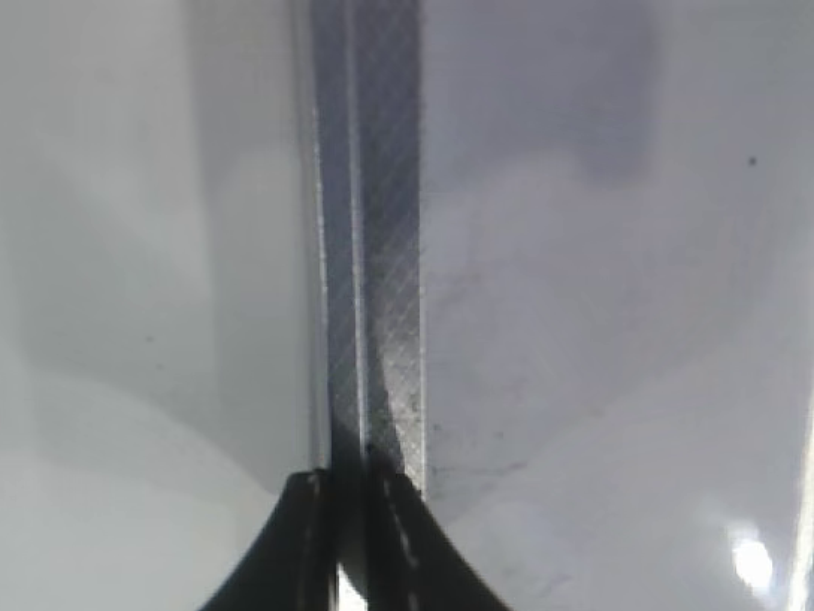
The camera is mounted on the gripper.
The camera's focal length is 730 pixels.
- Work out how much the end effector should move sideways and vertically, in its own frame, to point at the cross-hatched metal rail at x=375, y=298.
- You'd move 0.3 centimeters to the right and 4.0 centimeters up.
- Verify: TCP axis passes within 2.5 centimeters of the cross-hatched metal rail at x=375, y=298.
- No
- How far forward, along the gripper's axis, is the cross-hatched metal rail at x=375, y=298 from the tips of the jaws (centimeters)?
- The cross-hatched metal rail at x=375, y=298: 1 centimeter.
